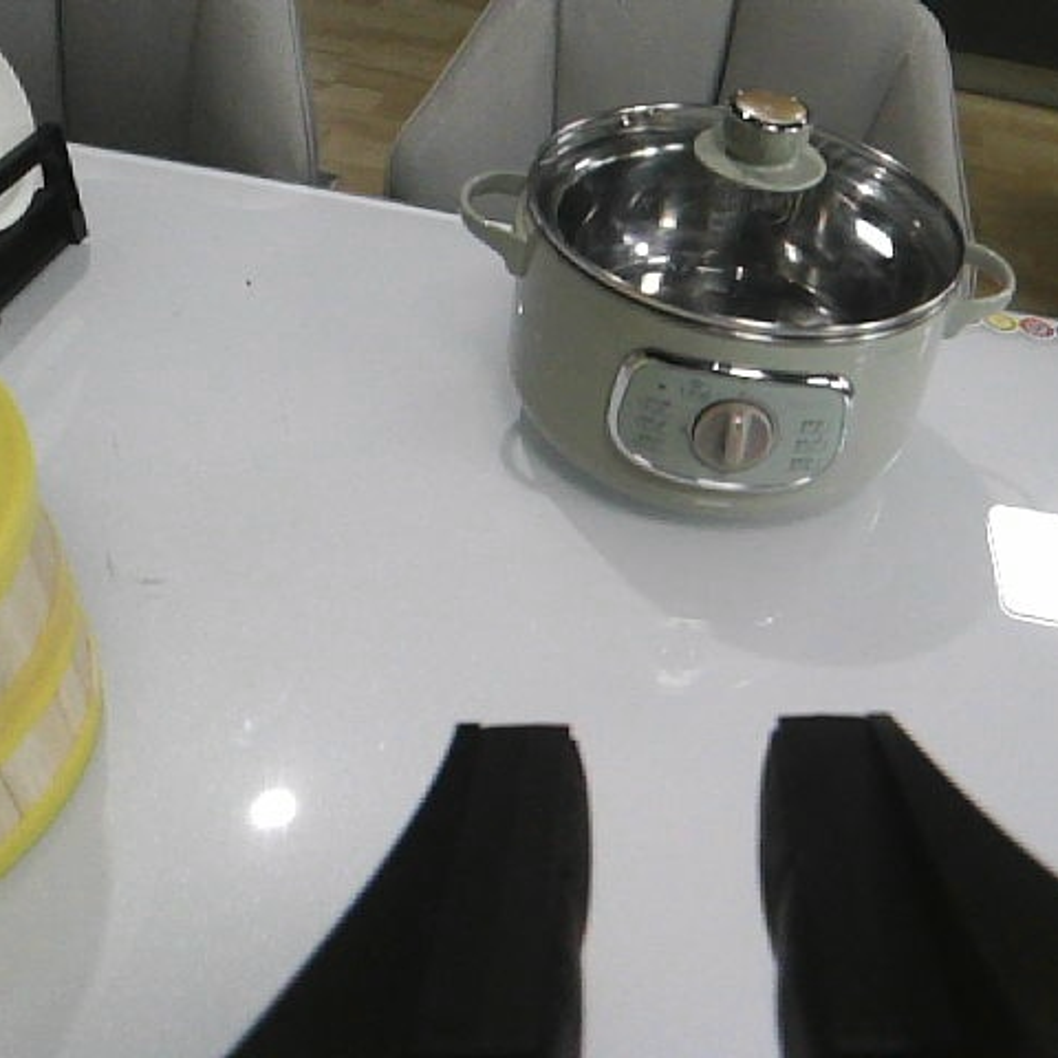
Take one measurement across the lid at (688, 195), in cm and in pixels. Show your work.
Real span ≈ 23.3 cm
Edges: (542, 156), (959, 267)
Span in the image = √((959 - 542)² + (267 - 156)²) = 432 px
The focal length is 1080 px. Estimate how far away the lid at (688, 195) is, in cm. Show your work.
Depth = focal length × real span / span in the image = 1080 × 23.3 / 432 = 58.2 cm
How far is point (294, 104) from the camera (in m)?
0.821
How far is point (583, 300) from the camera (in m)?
0.532
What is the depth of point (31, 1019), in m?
0.379
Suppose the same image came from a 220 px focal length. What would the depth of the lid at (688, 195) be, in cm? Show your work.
Depth = focal length × real span / span in the image = 220 × 23.3 / 432 = 11.9 cm
